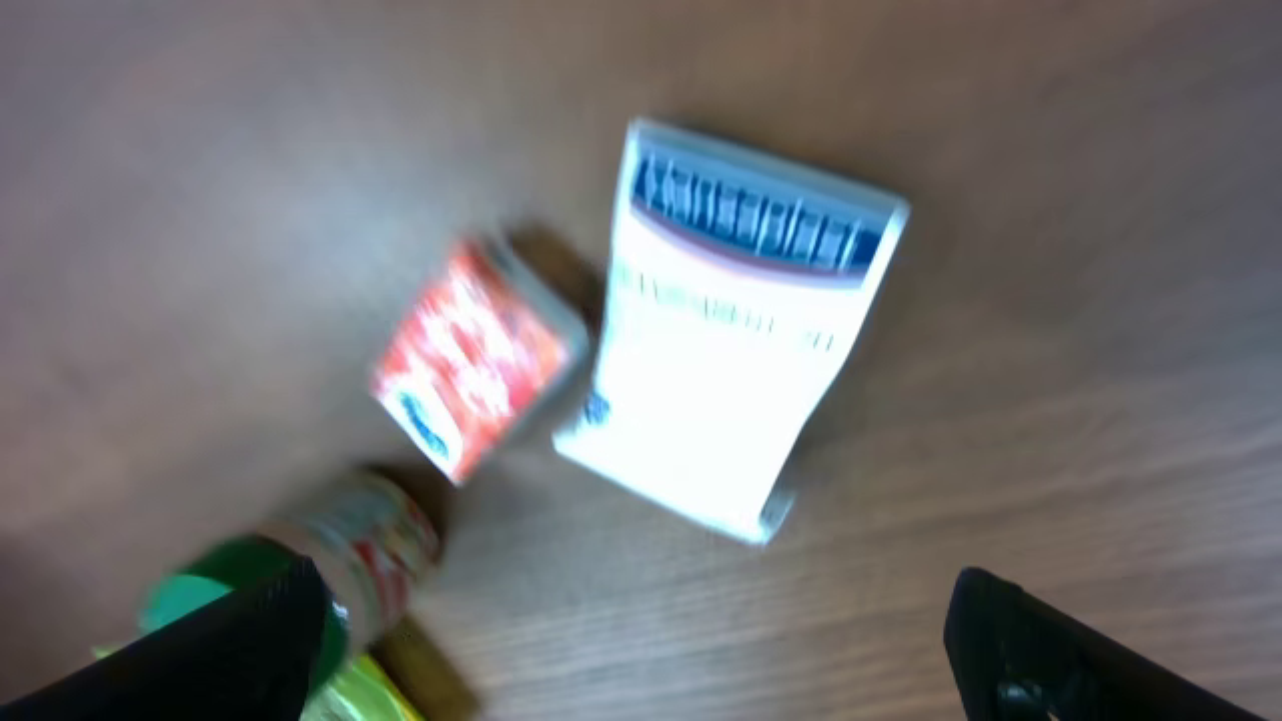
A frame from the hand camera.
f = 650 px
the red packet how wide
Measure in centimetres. 7.2 cm, roughly.
